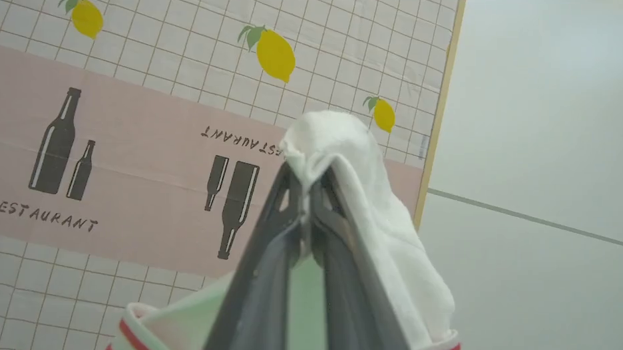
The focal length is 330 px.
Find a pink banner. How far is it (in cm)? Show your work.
Pixel: (31, 150)
Endpoints: (29, 240), (79, 69)
Size in the image = √((79 - 29)² + (240 - 69)²) = 178 px
Real size ≈ 28.0 cm
Depth = focal length · real size / size in the image = 330 · 28.0 / 178 = 51.9 cm
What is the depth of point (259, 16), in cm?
59.5
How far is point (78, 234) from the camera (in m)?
0.51
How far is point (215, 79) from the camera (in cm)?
57.0
